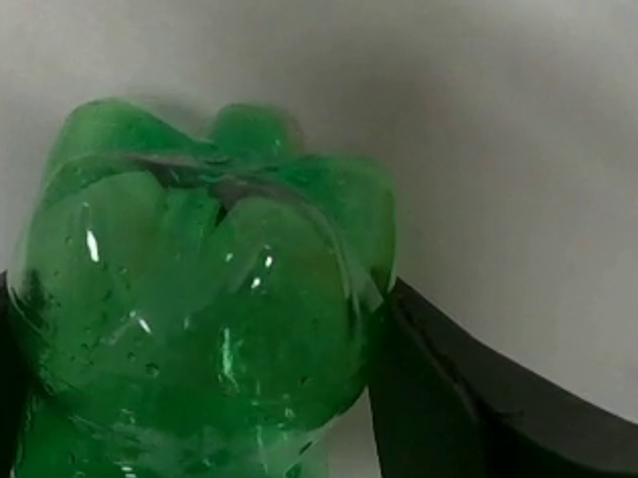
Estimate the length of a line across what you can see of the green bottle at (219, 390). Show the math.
True size ≈ 4.9 cm
Opposite edges: (36, 386), (358, 394)
Size in pixels = √((358 - 36)² + (394 - 386)²) = 322 px
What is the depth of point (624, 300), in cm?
15.8
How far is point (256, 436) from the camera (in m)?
0.115
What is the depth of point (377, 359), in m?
0.128
